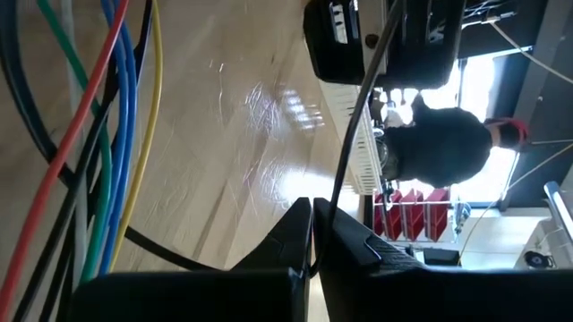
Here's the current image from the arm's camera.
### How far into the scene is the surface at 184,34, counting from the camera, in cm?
That's 14.0 cm.

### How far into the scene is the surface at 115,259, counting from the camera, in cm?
That's 9.6 cm.

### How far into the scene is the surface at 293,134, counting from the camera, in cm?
That's 26.9 cm.

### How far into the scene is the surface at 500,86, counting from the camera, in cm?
That's 308.9 cm.

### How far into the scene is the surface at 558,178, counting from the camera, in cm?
That's 328.4 cm.

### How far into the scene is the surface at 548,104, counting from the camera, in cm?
That's 293.1 cm.

